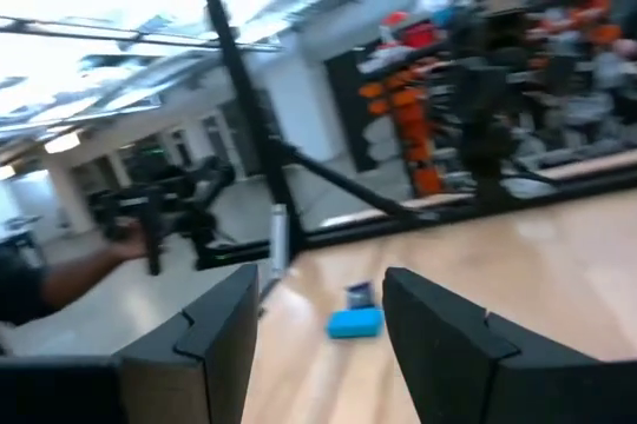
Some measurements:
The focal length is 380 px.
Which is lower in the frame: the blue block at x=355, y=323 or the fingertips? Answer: the blue block at x=355, y=323
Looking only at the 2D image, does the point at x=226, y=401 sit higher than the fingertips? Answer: no
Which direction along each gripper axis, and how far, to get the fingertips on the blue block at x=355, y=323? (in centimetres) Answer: 7.2 centimeters right / 21.3 centimeters down / 26.5 centimeters forward
